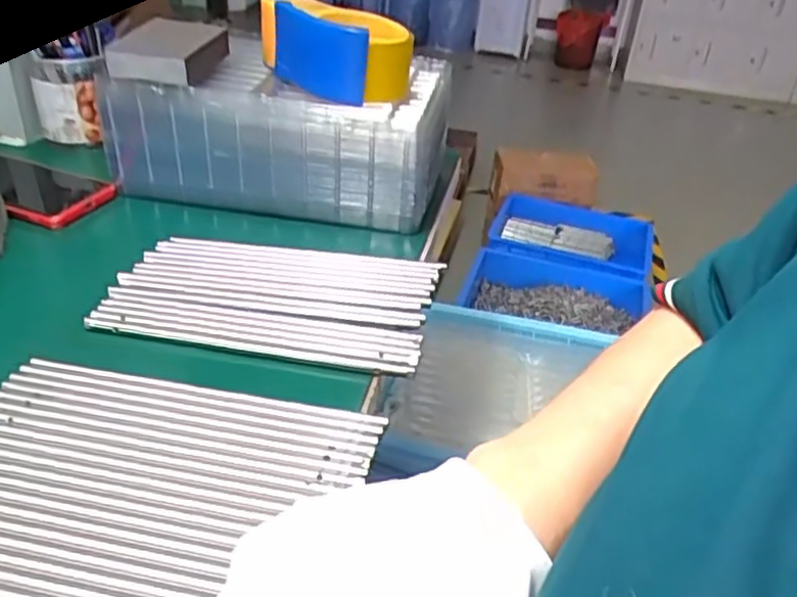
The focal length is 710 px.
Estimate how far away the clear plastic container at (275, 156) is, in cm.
65.7
